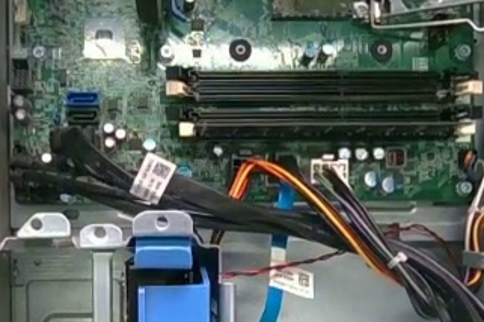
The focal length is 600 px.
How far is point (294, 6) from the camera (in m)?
0.316
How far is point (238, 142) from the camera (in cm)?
31.2
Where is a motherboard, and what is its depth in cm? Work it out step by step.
Pixel: (207, 20)
Edges: (11, 39), (472, 39)
Apparent size = 472 − 11 = 461 px
Real size ≈ 24.6 cm
Distance = focal length × real size / apparent size = 600 × 24.6 / 461 = 32.0 cm
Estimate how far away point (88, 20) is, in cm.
31.6
